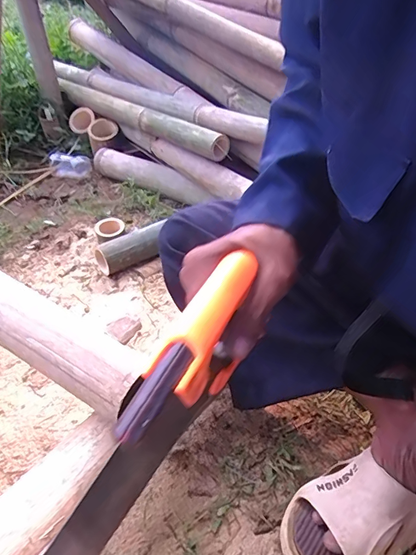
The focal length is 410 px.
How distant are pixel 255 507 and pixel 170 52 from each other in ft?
3.547

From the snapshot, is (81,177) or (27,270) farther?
(81,177)

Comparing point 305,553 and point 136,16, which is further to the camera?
point 136,16

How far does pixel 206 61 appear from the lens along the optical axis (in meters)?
1.049

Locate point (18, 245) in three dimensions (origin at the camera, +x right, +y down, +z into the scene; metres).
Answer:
(-0.408, -0.069, 0.891)

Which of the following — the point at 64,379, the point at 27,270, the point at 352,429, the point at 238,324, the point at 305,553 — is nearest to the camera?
the point at 238,324

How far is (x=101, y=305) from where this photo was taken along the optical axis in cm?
75.6

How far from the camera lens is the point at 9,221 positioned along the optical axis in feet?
3.091

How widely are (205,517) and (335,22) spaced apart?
50.4cm

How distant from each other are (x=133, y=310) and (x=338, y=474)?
0.418 meters

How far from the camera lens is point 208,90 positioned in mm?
1035

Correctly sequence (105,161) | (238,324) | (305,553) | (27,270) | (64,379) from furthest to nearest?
1. (105,161)
2. (27,270)
3. (305,553)
4. (64,379)
5. (238,324)

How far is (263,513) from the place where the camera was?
50.5 cm

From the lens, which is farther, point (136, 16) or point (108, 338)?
point (136, 16)

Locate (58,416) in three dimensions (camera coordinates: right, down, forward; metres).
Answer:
(-0.212, 0.197, 0.587)

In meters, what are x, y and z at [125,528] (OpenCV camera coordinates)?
(-0.096, 0.290, 0.480)

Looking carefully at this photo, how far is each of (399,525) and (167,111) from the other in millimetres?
875

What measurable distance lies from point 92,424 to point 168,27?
1043mm

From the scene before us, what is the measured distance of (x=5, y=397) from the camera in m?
0.611

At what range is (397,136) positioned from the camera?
0.252m

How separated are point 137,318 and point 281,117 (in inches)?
17.49

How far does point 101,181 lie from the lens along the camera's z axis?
1059 mm

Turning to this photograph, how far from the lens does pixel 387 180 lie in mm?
268
